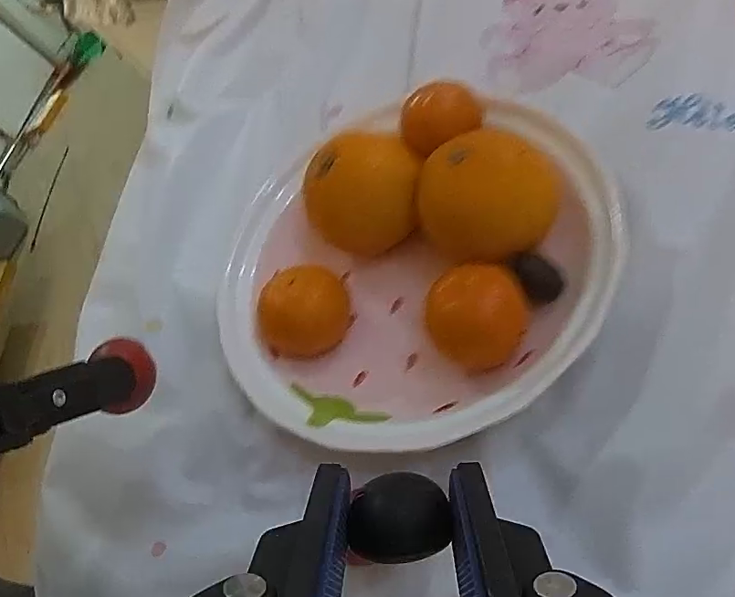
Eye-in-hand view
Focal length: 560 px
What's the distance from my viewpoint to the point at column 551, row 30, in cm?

Roughly 30.7 centimetres.

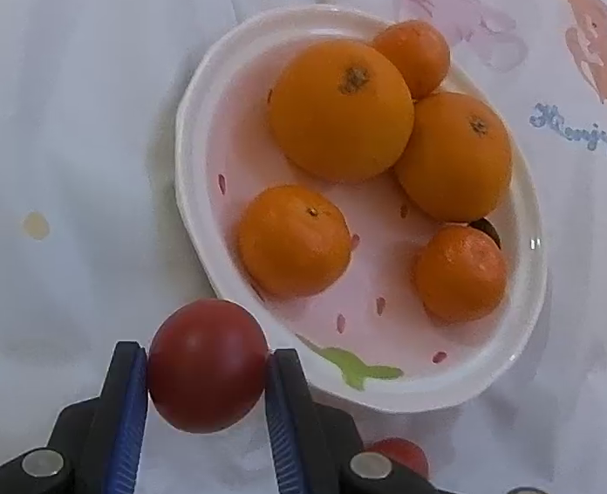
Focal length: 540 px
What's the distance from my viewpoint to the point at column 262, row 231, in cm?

Roughly 19.9 centimetres.

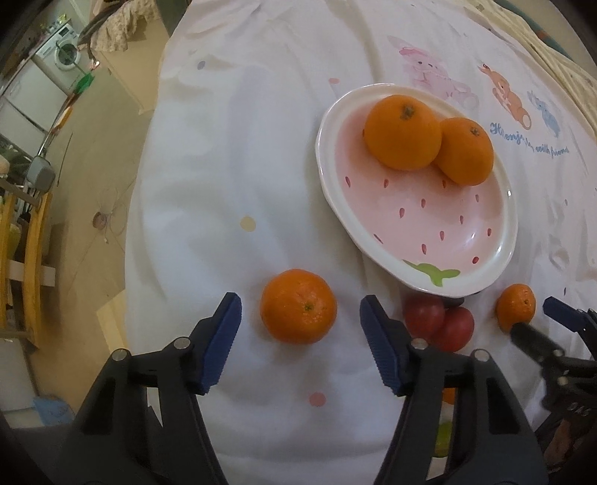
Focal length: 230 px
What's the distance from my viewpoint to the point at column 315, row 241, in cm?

Roughly 14.9 centimetres.

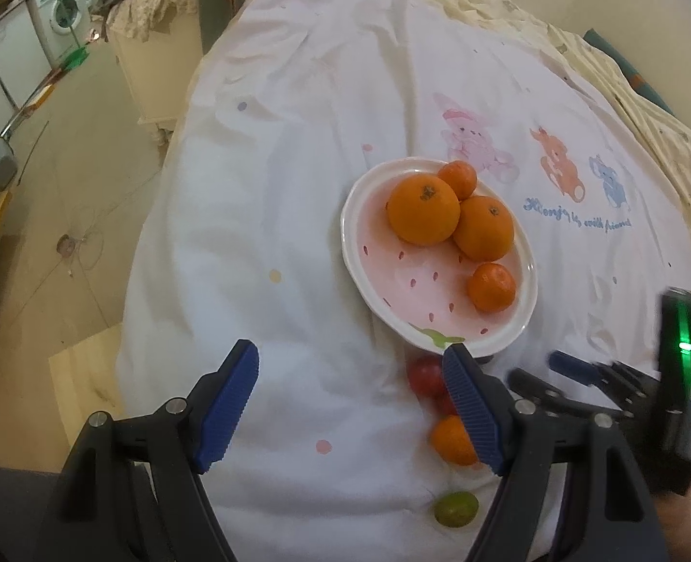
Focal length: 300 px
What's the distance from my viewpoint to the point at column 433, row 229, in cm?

Roughly 23.6 centimetres.

